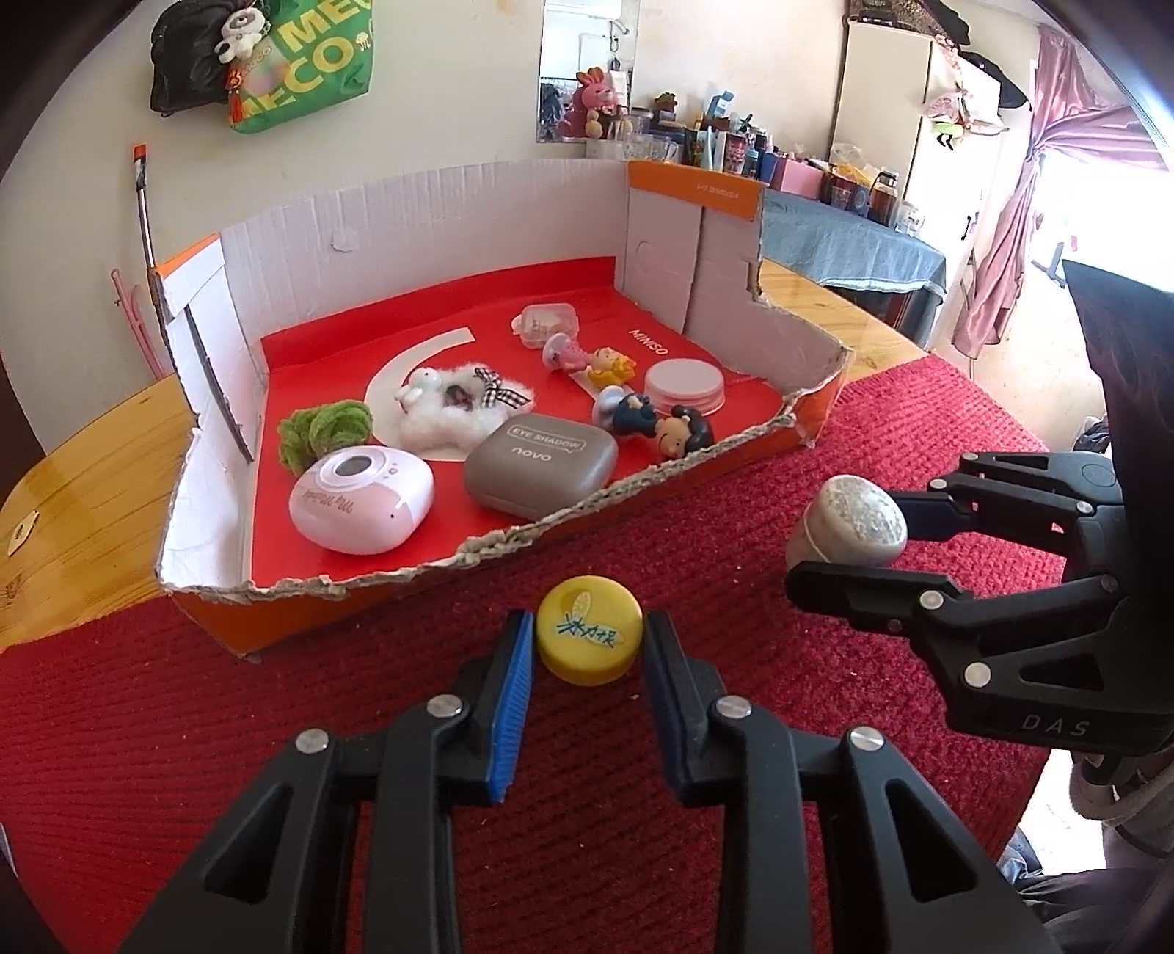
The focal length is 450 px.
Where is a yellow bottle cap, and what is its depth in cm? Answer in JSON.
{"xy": [591, 638], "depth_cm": 11.5}
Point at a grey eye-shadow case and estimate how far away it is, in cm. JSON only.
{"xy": [539, 466], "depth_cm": 14.9}
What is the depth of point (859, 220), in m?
0.908
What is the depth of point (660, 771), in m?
0.110
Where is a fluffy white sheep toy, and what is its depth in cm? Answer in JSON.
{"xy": [456, 404], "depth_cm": 19.1}
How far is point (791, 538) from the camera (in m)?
0.140
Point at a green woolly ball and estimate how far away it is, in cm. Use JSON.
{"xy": [323, 432], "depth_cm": 15.8}
